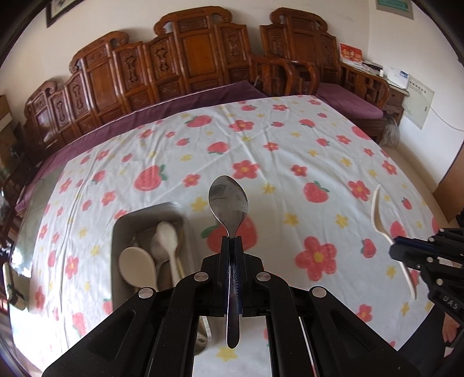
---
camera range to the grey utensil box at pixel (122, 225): 24.3 centimetres
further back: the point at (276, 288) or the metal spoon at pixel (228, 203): The metal spoon at pixel (228, 203)
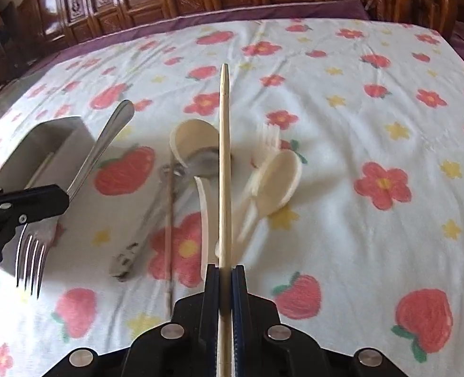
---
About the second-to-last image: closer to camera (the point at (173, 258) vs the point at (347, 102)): The point at (173, 258)
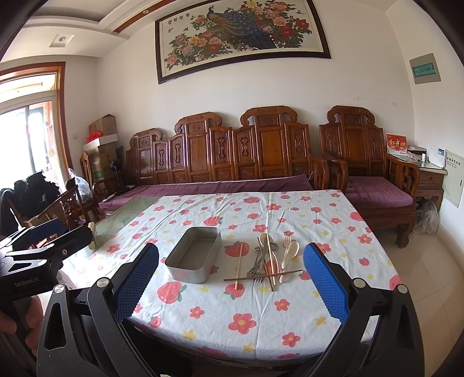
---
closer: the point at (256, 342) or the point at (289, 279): The point at (256, 342)
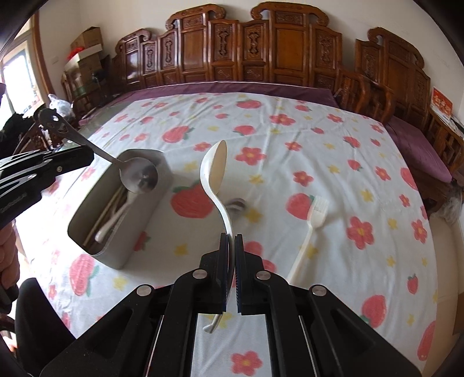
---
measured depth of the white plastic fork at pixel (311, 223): 23.9 centimetres
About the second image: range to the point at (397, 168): 24.7 centimetres
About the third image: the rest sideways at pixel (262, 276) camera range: 42.5 centimetres
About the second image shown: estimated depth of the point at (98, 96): 48.2 centimetres
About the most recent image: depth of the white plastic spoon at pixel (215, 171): 15.0 centimetres
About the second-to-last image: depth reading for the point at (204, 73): 148.1 centimetres
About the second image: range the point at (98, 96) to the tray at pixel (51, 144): 14.7 centimetres
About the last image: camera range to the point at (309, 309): 6.1 centimetres
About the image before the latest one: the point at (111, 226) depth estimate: 80.6 centimetres
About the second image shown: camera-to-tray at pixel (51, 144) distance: 38.0 centimetres
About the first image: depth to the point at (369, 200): 28.0 centimetres
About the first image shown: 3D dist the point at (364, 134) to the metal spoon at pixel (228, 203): 54.1 centimetres
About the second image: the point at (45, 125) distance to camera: 35.7 centimetres
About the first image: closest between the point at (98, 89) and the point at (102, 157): The point at (102, 157)
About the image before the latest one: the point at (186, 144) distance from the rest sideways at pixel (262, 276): 158.7 centimetres
